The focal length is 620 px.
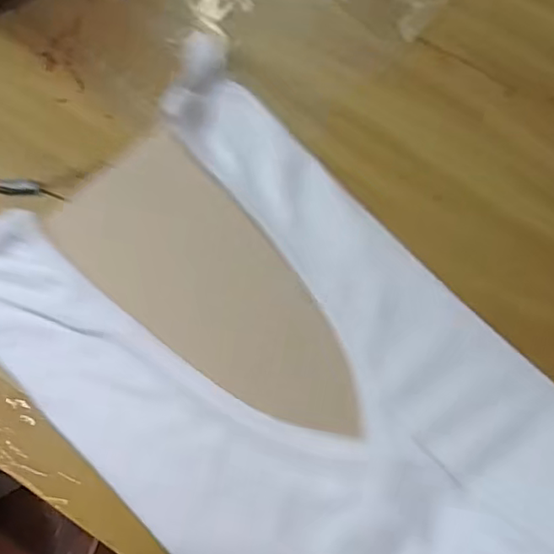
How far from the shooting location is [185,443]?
0.388 metres

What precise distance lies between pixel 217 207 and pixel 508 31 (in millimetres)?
260

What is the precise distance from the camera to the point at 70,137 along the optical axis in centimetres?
46.4

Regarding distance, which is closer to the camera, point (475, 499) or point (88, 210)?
point (475, 499)

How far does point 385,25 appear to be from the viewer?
0.542m

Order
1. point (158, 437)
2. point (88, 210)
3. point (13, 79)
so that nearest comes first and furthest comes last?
point (158, 437) → point (88, 210) → point (13, 79)

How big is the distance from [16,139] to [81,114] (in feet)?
0.168

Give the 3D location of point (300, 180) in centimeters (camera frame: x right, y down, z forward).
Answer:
(1.2, -6.3, 46.9)

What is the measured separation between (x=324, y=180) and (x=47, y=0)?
25.6cm

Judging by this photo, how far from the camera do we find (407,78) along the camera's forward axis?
1.737ft

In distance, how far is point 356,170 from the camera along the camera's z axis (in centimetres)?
51.2

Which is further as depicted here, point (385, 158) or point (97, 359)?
point (385, 158)

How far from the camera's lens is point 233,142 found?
18.54 inches

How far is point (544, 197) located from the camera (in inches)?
19.84

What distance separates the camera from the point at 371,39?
53.9 cm

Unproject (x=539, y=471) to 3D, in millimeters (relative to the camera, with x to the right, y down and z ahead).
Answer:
(154, 120, 396)

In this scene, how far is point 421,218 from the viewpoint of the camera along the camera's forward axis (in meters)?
0.501

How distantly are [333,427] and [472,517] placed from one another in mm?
96

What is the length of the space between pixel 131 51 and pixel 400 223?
24.2cm

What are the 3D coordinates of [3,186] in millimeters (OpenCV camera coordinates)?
(-197, -65, 442)

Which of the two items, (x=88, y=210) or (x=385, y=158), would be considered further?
(x=385, y=158)

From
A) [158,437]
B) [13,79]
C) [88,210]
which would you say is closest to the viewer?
[158,437]

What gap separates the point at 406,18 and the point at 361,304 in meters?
0.236
